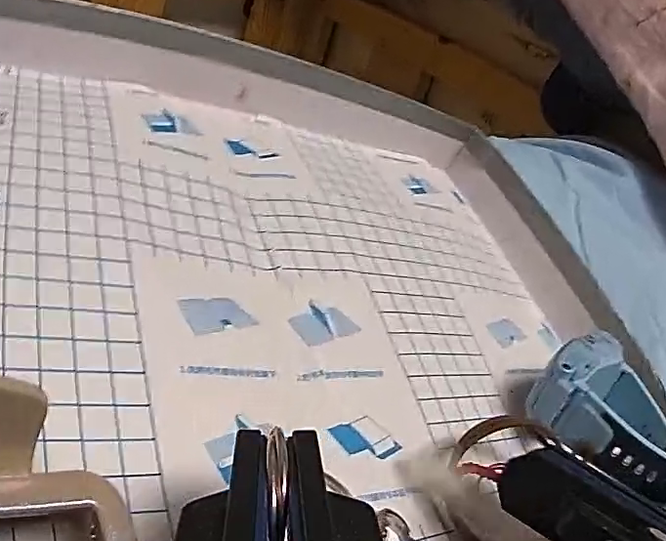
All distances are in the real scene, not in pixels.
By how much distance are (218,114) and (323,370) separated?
144 millimetres

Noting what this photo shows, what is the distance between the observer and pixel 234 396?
0.557ft

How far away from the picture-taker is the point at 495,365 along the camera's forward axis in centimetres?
24.9

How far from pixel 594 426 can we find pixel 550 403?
0.020 metres

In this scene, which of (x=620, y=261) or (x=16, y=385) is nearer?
(x=16, y=385)

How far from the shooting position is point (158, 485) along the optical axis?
13.9 cm

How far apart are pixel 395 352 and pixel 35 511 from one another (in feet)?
0.493

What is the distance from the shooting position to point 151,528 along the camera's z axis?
5.10 inches

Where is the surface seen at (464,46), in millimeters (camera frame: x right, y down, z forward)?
(172, -286, 722)

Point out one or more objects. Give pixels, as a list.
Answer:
- thin metal ring (277,502)

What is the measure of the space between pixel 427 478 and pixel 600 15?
44.1cm

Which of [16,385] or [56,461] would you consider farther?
[56,461]

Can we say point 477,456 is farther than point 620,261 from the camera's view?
No

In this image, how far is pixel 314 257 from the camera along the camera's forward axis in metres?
0.236

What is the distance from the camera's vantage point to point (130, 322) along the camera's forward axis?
0.167m

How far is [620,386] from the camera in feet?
0.724

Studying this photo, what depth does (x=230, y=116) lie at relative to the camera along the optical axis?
282 millimetres

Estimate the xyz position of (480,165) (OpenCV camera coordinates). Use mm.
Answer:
(91, -64, 359)
